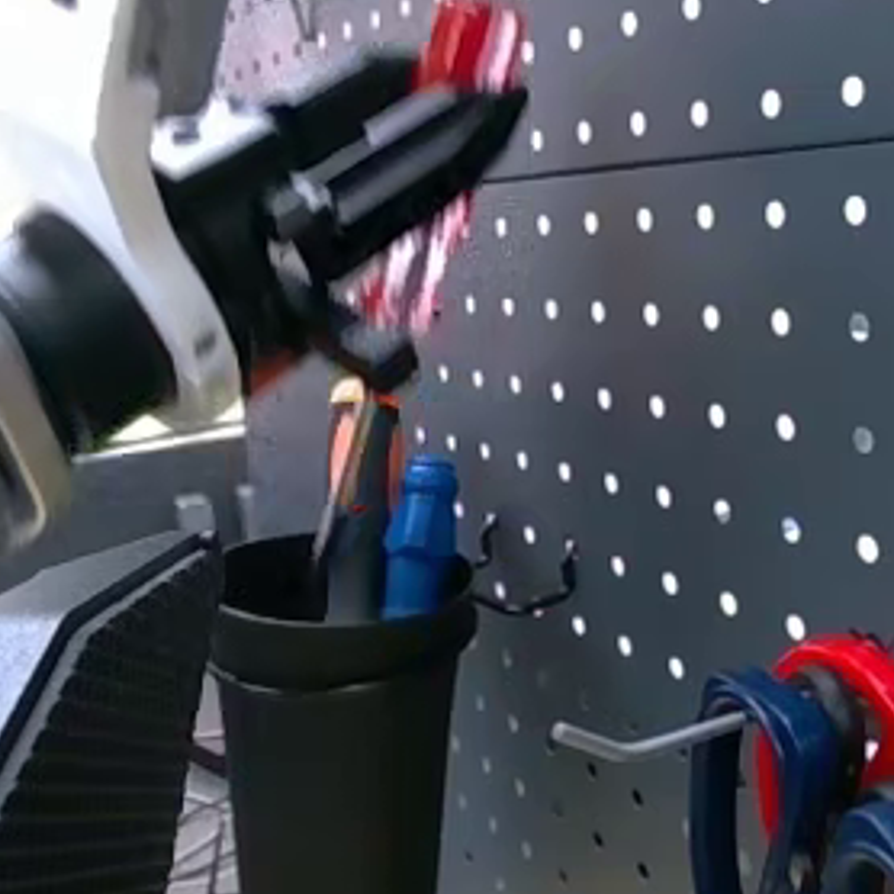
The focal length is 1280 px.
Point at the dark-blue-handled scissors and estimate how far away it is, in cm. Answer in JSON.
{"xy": [837, 847], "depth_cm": 22.4}
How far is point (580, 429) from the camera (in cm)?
35.2
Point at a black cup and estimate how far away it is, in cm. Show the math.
Location: (329, 709)
Edge pixels: (227, 744), (446, 776)
Apparent size = √((446 - 227)² + (776 - 744)²) = 221 px
Real size ≈ 6.2 cm
Distance = focal length × real size / apparent size = 1280 × 6.2 / 221 = 35.9 cm
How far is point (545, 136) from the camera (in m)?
0.340
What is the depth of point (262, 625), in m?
0.334
